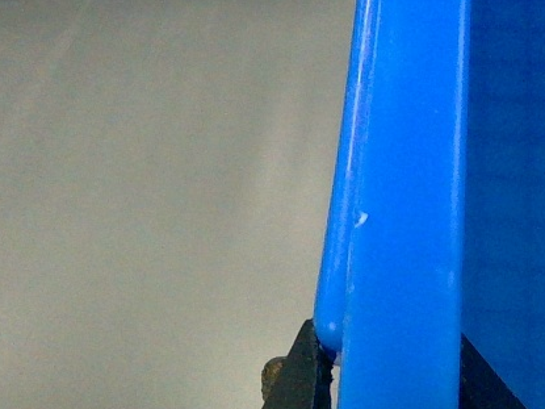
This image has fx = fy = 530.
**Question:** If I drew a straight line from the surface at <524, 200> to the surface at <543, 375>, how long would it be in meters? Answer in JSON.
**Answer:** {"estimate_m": 0.075}

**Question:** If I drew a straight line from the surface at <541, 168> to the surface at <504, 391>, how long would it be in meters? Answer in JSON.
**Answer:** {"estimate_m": 0.186}

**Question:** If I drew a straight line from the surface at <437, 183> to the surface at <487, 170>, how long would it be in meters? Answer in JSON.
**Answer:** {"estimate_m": 0.183}

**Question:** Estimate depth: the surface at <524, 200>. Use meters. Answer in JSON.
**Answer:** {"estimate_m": 0.225}

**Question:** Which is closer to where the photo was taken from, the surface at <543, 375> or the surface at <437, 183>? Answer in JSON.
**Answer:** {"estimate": "surface at <437, 183>"}

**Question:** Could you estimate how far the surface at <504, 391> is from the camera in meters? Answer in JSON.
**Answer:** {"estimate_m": 0.069}

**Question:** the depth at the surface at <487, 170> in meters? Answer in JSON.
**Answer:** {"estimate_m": 0.235}

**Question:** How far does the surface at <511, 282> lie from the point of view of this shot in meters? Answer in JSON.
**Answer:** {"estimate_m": 0.214}

